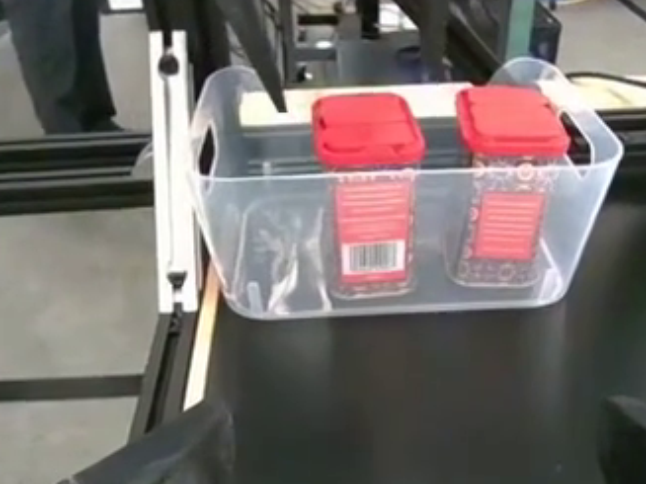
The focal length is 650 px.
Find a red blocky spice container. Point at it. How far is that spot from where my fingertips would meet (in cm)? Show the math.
Where the fingertips would meet: pixel (430, 431), depth ~ 10.9 cm
Red blocky spice container: pixel (366, 131), depth ~ 29.3 cm
Forward = object depth - fingertip depth = 29.3 - 10.9 = 18.4 cm
Right of the fingertips ~ -1.1 cm
Down from the fingertips ~ -10.4 cm
Distance = sqrt(forward**2 + right**2 + down**2) = sqrt(18.4**2 + (-1.1)**2 + (-10.4)**2) = 21.2 cm
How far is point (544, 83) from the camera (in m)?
0.356
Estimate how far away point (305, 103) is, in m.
0.375
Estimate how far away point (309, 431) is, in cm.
26.7
